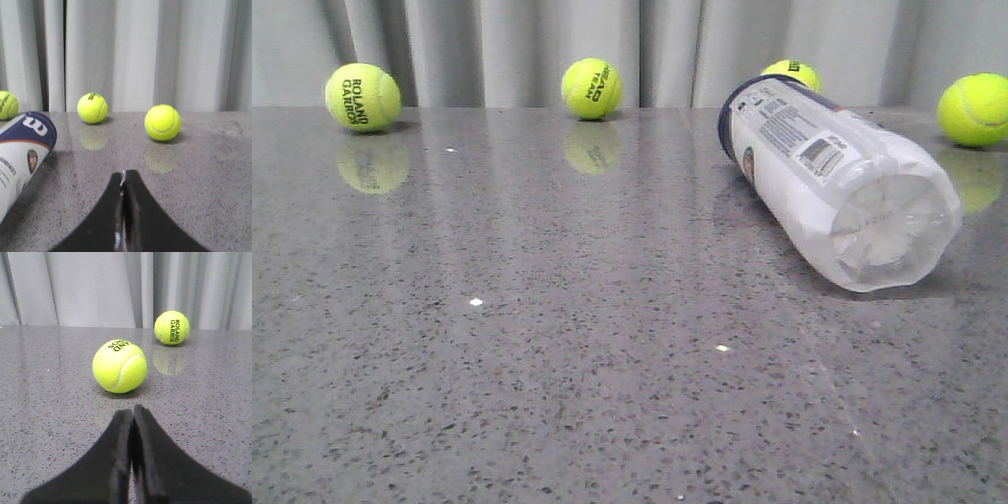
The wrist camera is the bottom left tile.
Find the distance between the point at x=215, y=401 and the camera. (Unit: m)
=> 0.317 m
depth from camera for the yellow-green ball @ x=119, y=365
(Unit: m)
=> 0.299 m
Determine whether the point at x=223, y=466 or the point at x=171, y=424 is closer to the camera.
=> the point at x=223, y=466
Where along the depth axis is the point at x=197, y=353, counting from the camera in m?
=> 0.476 m
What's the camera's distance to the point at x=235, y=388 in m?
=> 0.345 m
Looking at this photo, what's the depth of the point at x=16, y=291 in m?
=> 0.640 m
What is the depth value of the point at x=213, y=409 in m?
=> 0.300 m
